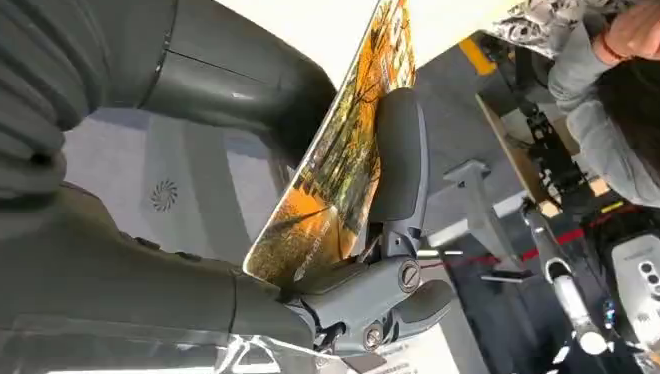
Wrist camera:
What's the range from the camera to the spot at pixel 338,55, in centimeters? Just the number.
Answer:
53.8
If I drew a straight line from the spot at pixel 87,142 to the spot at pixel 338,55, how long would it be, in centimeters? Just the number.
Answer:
156.8
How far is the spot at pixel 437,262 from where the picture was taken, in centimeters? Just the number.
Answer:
617.5
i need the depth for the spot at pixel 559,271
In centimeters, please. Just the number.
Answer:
167.7
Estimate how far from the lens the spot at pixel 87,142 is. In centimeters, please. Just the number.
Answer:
177.5
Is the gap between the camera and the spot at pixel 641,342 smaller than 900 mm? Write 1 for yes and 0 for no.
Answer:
0
